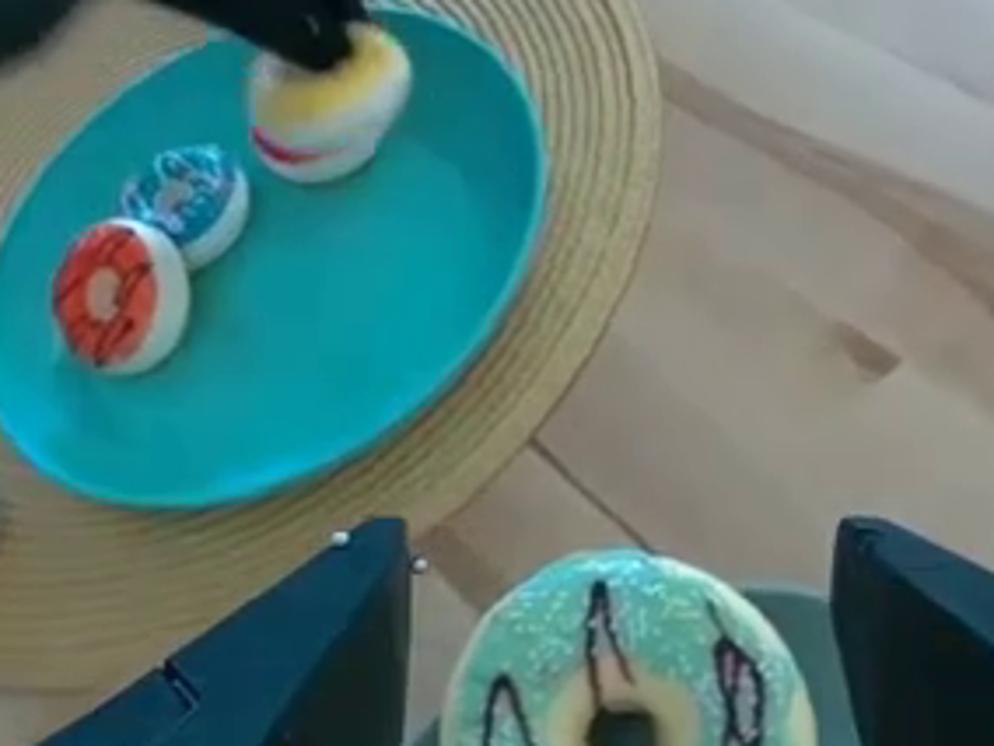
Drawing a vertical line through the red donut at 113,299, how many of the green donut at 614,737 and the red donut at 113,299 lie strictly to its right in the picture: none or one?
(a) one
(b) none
a
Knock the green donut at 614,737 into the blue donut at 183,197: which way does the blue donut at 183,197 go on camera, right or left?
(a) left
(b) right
a
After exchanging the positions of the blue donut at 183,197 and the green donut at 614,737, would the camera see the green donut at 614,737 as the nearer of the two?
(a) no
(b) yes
a
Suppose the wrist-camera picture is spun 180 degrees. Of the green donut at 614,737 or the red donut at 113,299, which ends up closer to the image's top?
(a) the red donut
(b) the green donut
b
